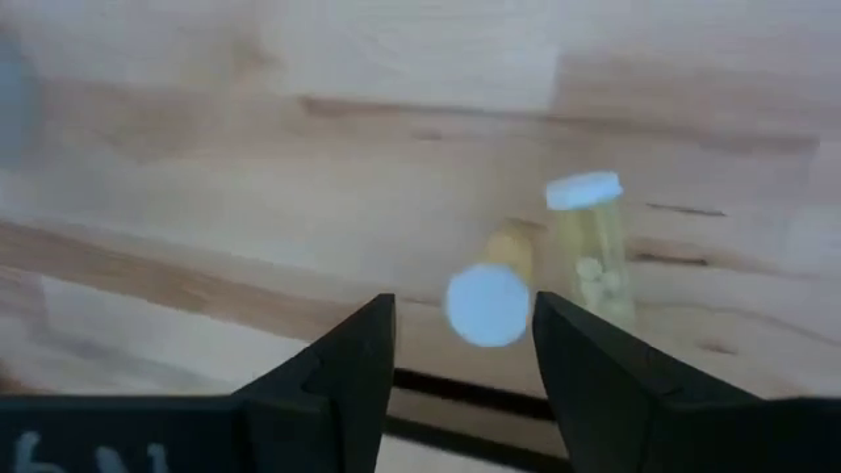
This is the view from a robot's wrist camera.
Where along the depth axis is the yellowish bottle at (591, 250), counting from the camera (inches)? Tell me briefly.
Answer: That's 7.1 inches.
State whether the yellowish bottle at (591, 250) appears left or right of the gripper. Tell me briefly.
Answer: Right!
